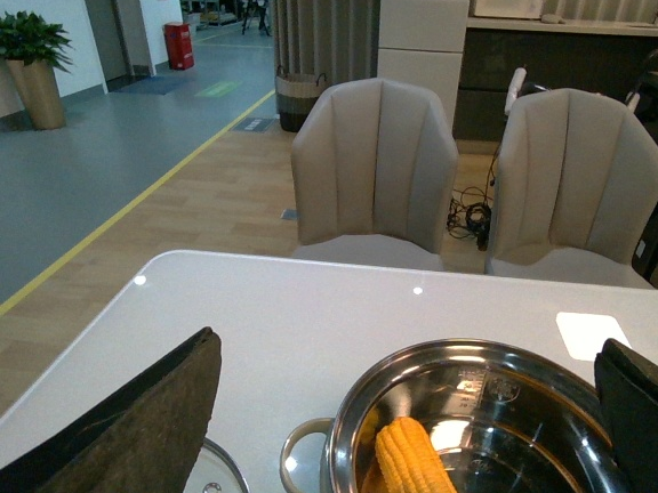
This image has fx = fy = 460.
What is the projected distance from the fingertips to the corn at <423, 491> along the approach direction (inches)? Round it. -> 5
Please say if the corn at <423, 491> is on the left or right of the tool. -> right
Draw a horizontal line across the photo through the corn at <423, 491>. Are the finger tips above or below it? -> above
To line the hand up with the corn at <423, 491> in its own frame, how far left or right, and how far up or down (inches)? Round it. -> right 1; down 10
